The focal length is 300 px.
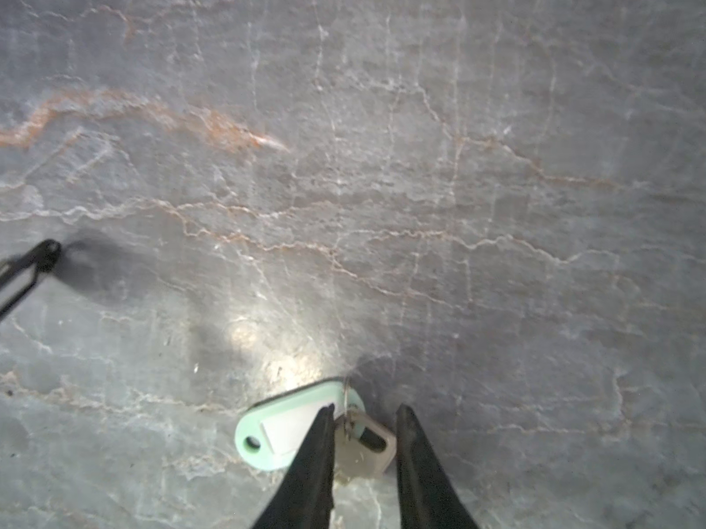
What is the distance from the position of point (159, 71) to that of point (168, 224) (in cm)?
5.1

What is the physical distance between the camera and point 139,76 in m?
0.107

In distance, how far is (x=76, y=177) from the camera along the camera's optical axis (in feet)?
0.378

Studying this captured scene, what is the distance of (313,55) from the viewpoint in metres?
0.096

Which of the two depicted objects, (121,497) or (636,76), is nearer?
(636,76)

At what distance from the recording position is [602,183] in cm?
8.6

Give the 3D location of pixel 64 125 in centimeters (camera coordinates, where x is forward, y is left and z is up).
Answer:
(11.4, 10.8, 4.9)

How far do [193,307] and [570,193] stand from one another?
0.432ft

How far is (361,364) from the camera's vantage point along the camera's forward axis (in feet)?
0.338

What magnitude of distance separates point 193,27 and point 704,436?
8.08 inches

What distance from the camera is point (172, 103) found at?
0.106 meters

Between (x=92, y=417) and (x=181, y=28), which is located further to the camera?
(x=92, y=417)

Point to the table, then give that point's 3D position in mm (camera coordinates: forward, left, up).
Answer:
(394, 184), at (96, -14, 25)

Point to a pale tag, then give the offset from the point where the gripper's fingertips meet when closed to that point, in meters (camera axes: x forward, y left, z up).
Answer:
(288,433), offset (0.012, 0.025, -0.009)

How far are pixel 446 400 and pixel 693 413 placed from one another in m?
0.073

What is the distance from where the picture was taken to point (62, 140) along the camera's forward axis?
115mm

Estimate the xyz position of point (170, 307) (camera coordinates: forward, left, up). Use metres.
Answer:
(0.113, 0.067, -0.015)

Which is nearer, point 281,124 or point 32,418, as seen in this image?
point 281,124

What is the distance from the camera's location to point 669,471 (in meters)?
0.090
